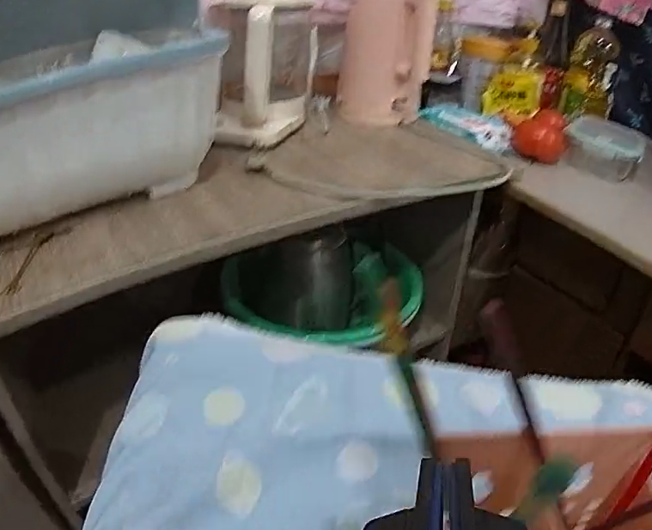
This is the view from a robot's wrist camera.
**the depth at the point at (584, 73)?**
993 mm

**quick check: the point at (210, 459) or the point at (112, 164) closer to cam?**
the point at (210, 459)

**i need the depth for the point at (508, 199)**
927 mm

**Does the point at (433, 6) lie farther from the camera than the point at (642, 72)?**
no

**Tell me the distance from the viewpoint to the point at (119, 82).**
503 mm

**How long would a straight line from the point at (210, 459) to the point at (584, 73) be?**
1050 mm

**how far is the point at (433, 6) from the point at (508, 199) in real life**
379 mm

